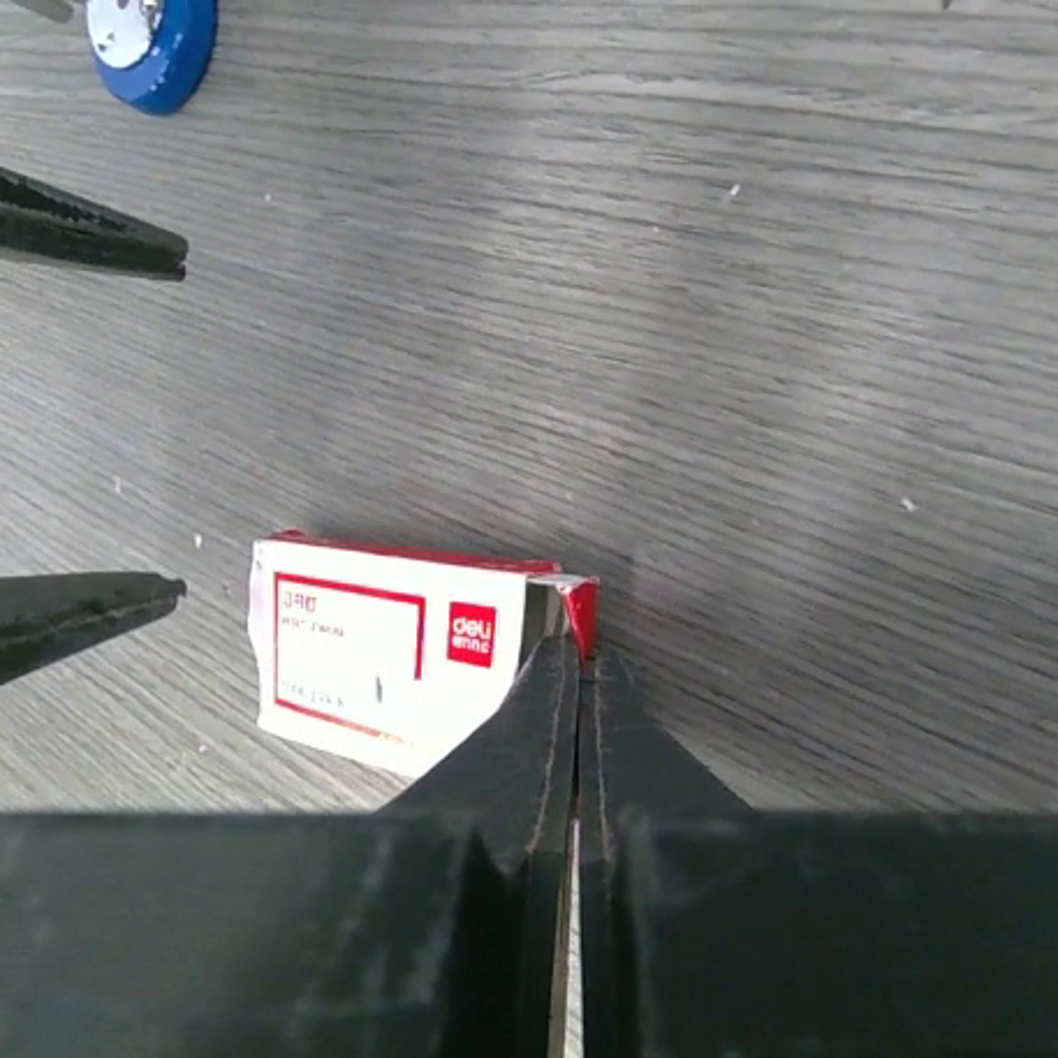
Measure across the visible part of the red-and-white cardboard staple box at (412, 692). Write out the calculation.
Actual span ≈ 3.9 cm
Endpoints: (403, 774), (430, 551)
Apparent span = sqrt((430 - 403)^2 + (774 - 551)^2) = 225 px
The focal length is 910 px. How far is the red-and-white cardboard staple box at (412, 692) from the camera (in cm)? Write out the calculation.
Depth = focal length * actual span / apparent span = 910 * 3.9 / 225 = 15.8 cm
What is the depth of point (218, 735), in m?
0.21
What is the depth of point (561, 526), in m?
0.15
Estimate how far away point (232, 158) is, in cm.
19.4
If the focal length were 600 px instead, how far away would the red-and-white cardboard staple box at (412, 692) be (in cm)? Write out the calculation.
Depth = focal length * actual span / apparent span = 600 * 3.9 / 225 = 10.4 cm
